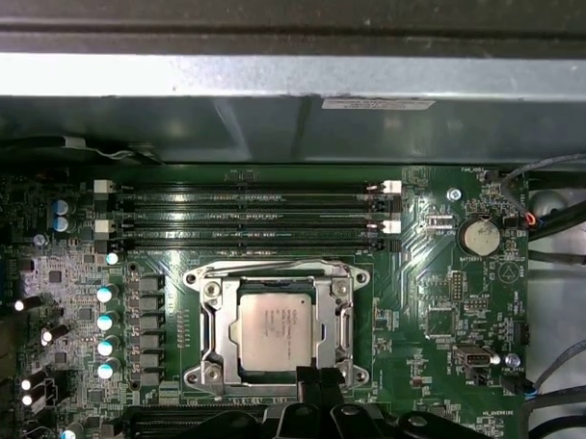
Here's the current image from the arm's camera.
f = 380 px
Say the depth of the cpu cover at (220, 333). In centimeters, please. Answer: Its depth is about 20.5 centimeters.
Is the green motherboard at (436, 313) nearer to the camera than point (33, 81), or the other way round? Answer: Point (33, 81), by the look of it.
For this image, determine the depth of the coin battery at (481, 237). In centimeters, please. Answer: Close to 21.0 centimeters.
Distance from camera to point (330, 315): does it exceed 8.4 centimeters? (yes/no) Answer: yes
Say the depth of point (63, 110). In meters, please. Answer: The camera is 0.123 meters from point (63, 110).
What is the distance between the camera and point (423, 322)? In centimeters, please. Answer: The depth is 21.5 centimeters.
